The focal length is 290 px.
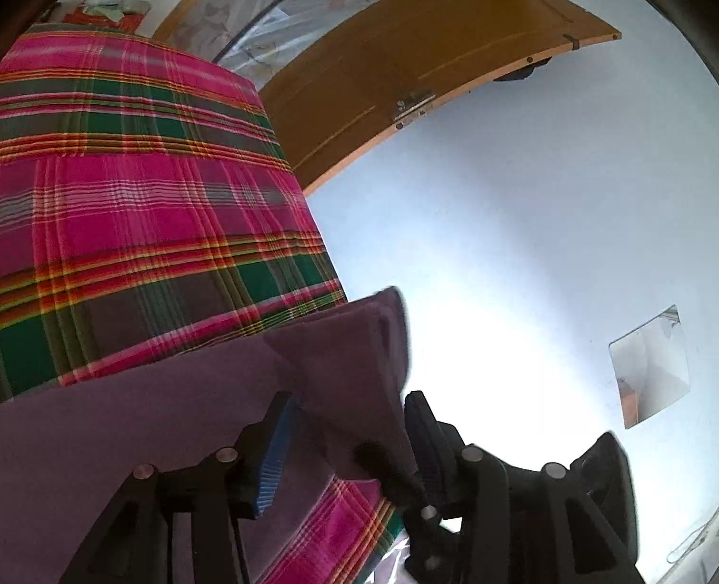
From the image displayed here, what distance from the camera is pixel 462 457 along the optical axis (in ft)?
0.266

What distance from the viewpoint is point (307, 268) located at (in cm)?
33.1

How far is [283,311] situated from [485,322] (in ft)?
3.346

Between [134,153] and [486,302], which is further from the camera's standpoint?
[486,302]

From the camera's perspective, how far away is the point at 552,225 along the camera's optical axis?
38.39 inches

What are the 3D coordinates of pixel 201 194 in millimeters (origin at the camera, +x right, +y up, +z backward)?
(-156, 101, -247)

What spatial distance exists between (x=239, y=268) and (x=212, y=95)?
0.313 metres

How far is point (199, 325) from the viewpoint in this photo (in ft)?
0.640

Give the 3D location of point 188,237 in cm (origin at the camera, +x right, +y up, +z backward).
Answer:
(-14.7, 5.0, -21.6)

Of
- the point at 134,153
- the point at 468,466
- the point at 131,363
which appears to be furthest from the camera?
the point at 134,153

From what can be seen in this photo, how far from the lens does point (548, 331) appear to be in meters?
0.983

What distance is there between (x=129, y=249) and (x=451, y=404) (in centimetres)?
128.5

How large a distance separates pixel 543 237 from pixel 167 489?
1269 millimetres

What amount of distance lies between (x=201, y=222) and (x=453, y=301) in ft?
3.533

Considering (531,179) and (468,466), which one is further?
(531,179)

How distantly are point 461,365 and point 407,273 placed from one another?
1.510ft

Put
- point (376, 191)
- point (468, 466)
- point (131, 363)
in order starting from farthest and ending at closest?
point (376, 191) > point (131, 363) > point (468, 466)

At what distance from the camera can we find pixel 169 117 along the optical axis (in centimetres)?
24.1

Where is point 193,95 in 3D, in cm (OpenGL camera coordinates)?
(-22.8, 28.5, -28.6)

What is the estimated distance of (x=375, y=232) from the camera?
1.303 m

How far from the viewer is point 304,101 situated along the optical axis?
1.173 meters

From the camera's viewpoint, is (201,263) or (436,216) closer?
(201,263)

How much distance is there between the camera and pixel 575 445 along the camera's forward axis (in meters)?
0.889
